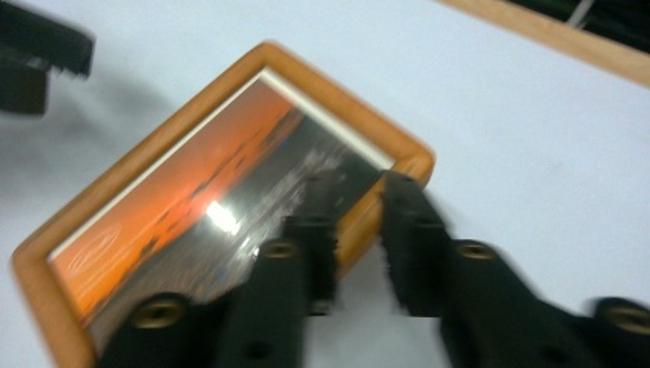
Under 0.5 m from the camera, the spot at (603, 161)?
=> Yes.
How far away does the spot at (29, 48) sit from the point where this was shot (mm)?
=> Approximately 159 mm.
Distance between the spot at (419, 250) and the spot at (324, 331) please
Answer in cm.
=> Approximately 10.0 cm.
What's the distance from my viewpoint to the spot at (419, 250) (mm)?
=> Approximately 76 mm.
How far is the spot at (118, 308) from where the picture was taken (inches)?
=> Approximately 4.4 in.
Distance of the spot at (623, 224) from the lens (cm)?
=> Approximately 18.8 cm.
